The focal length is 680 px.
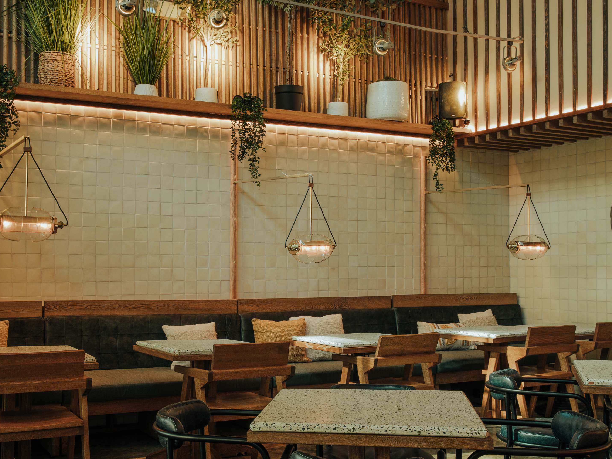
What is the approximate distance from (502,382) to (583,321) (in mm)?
4340

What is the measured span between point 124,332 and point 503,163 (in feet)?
17.0

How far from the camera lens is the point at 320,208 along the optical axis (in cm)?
726

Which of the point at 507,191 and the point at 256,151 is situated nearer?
the point at 256,151

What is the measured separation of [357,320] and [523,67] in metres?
3.25

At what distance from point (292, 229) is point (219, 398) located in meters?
2.80

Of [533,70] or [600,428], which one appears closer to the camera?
[600,428]

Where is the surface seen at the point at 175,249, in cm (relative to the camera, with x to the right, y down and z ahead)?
(-126, 19, 649)

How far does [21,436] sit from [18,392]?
243 mm

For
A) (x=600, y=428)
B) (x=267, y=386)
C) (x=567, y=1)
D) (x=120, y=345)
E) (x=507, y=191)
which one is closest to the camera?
(x=600, y=428)

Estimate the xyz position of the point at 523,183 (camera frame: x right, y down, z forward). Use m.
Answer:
(2.64, -0.56, 8.40)

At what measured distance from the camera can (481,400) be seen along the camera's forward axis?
23.4ft

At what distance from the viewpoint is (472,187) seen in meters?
8.27

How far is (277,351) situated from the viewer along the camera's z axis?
454 cm

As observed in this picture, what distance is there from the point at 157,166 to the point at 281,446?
2.84 meters

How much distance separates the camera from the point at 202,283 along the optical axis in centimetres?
661

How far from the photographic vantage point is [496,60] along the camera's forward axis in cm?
773

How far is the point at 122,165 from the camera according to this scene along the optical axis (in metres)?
6.26

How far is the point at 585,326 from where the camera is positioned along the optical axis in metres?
7.47

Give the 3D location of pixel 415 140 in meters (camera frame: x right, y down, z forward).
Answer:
(1.26, -1.03, 7.93)

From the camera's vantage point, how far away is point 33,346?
4632mm

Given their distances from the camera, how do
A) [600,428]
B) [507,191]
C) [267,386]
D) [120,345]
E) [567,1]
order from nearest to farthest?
[600,428] < [267,386] < [120,345] < [567,1] < [507,191]

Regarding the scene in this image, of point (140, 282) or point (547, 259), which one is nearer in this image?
point (140, 282)
